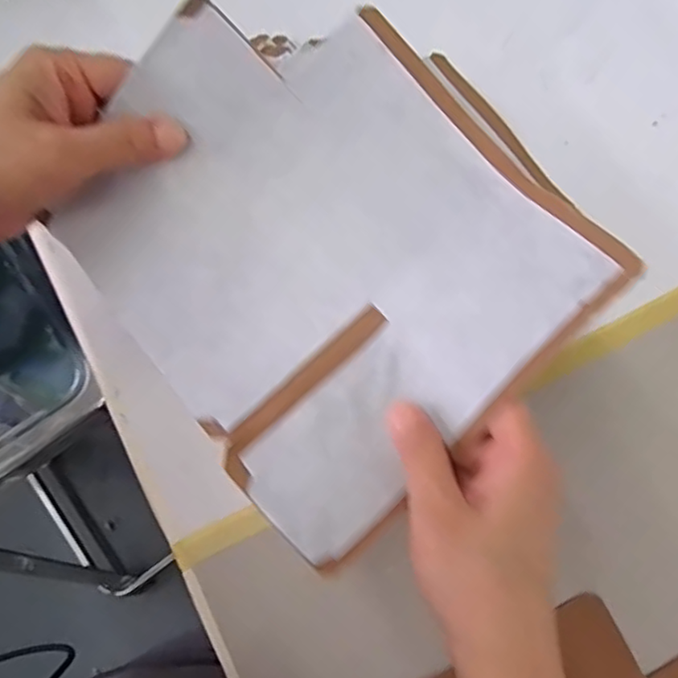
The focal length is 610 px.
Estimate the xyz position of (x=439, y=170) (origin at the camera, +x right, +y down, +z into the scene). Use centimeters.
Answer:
(4.9, -7.8, 29.9)

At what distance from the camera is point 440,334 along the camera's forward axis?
273mm

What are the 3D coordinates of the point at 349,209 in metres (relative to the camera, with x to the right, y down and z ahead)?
(0.007, -0.060, 0.304)

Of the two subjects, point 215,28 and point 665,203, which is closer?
point 215,28

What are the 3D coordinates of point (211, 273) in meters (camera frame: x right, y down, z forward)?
(-0.061, -0.030, 0.325)

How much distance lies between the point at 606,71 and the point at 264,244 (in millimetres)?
282

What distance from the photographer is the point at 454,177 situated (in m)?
0.30

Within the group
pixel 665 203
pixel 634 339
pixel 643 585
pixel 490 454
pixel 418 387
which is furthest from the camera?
pixel 665 203

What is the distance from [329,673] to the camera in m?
0.32

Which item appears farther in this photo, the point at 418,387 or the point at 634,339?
the point at 634,339

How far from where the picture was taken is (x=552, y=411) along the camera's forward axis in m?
0.35

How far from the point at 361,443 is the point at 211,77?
7.40 inches

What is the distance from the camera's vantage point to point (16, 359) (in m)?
0.68

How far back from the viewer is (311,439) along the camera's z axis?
26.9 centimetres

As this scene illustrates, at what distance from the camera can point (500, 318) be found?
0.26 m

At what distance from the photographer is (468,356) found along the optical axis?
26.4 cm

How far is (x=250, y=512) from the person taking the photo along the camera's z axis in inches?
13.55

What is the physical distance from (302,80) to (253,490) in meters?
0.20

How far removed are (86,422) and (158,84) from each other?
408 mm

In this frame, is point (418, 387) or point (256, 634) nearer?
point (418, 387)

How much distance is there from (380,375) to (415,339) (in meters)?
0.02

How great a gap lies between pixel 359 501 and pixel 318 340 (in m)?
0.08

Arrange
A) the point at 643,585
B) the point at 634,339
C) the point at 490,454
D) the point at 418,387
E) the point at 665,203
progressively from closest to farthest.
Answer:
the point at 490,454
the point at 418,387
the point at 643,585
the point at 634,339
the point at 665,203
